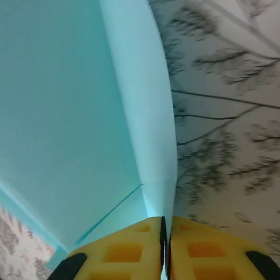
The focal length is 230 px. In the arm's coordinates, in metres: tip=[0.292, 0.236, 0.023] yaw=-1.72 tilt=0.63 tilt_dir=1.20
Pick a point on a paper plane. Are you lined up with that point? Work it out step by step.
Paper plane: at (62, 116)
Going straight down, the gripper lands at: (178, 213)
Offset right in the image ≈ -0.031 m
Offset up in the image ≈ 0.046 m
Image right, in the arm's axes = (cos(yaw), sin(yaw)) = (cos(-1.72), sin(-1.72)) = (-0.149, -0.989)
Image up, in the arm's axes = (-sin(yaw), cos(yaw)) = (0.989, -0.149)
Move = offset right · image right + offset up · image up = -0.031 · (-0.149, -0.989) + 0.046 · (0.989, -0.149) = (0.050, 0.024) m
Target = tip + move = (0.292, 0.236) + (0.050, 0.024) = (0.342, 0.260) m
Length of the move = √(0.050² + 0.024²) = 0.055 m
Lined up (within 0.02 m)? 0.055 ≥ 0.02, so no
